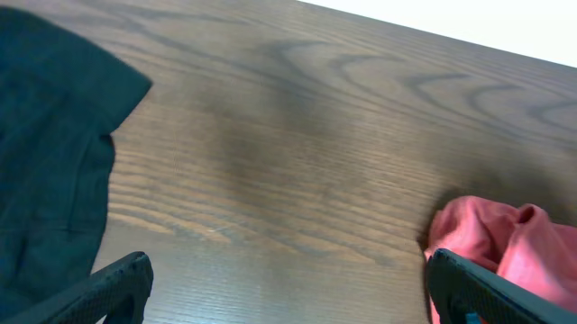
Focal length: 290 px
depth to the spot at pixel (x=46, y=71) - 334 mm
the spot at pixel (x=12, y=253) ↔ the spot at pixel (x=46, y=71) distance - 202 mm
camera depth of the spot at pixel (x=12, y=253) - 270 mm
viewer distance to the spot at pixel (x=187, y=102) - 356 mm
